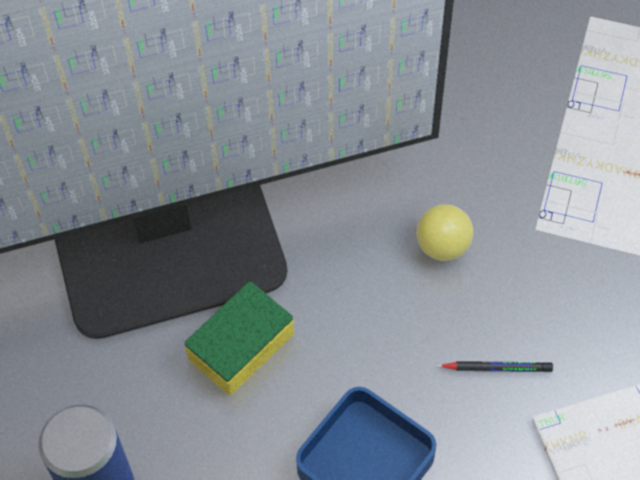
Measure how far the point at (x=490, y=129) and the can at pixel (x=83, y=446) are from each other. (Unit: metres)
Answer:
0.6 meters
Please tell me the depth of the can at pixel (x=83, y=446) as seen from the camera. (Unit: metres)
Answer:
1.1 meters
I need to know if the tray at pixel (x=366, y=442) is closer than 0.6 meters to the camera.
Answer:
no
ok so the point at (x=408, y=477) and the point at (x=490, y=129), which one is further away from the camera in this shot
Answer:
the point at (x=490, y=129)
